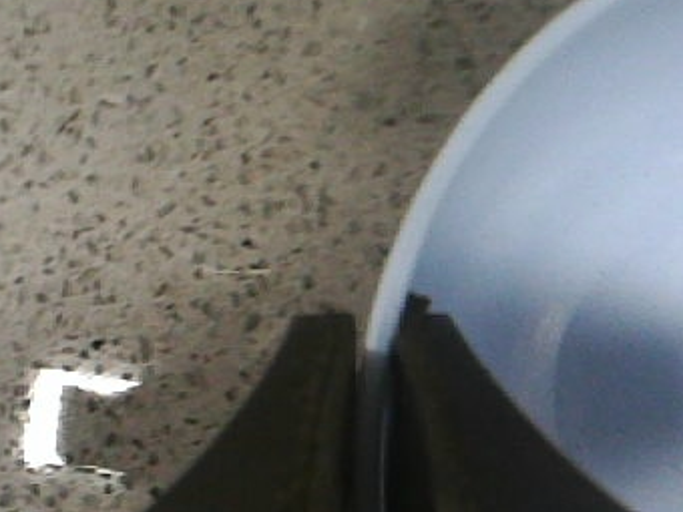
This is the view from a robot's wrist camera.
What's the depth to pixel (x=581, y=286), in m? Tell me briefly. Pixel (x=581, y=286) sits 0.164 metres from the camera.
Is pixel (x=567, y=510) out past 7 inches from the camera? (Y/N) N
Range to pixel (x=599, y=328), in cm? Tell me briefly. Pixel (x=599, y=328) lies at roughly 16.7 centimetres from the camera.
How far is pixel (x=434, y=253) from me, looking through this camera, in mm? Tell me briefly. The estimated depth of pixel (x=434, y=253) from the camera is 144 millimetres.
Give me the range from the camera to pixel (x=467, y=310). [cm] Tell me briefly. The camera is separated from pixel (x=467, y=310) by 15.3 centimetres.
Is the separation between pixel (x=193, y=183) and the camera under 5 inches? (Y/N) N
